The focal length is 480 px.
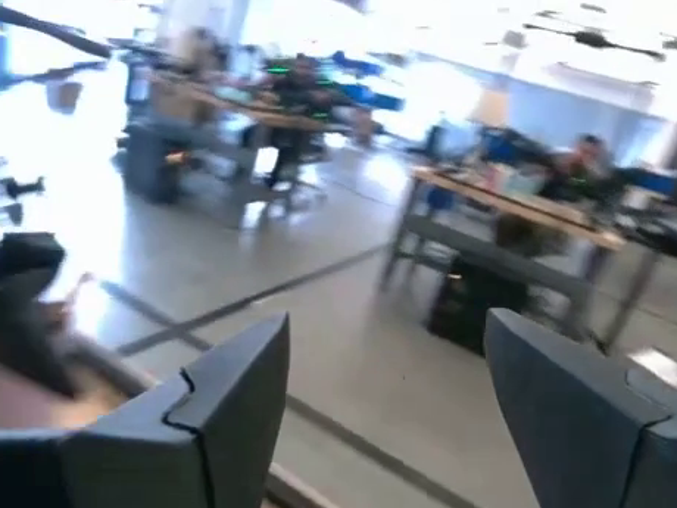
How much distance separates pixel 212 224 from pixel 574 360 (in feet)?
11.553

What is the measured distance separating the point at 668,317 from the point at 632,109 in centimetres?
170.0

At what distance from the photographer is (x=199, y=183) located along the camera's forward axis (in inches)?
151.71

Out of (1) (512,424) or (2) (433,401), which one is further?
(2) (433,401)

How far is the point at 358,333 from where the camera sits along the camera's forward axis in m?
2.546

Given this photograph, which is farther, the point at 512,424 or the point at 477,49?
the point at 477,49

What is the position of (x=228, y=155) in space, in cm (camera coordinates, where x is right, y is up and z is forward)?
(-78.6, 71.0, 346.3)

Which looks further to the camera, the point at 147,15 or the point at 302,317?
the point at 147,15

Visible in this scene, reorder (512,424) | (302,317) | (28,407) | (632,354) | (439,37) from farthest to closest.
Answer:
1. (439,37)
2. (632,354)
3. (302,317)
4. (28,407)
5. (512,424)

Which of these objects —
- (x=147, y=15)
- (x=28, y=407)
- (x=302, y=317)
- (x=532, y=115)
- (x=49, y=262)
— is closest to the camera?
(x=49, y=262)

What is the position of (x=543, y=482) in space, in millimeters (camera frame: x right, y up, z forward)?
(36, -39, 81)

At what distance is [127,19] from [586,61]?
3.650 meters

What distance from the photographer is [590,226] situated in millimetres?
2585

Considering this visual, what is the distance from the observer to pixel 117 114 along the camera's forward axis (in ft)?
12.486

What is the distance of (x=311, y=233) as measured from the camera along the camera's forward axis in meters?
3.787

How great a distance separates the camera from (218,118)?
12.045 ft

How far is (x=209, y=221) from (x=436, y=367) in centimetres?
194.7

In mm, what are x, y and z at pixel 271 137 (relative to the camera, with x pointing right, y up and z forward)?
(-480, 839, 3463)

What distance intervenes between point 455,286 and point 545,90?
7.570 feet

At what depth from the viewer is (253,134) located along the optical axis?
3421mm

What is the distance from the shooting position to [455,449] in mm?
1887

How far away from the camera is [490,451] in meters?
1.931

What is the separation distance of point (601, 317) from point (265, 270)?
2197 millimetres
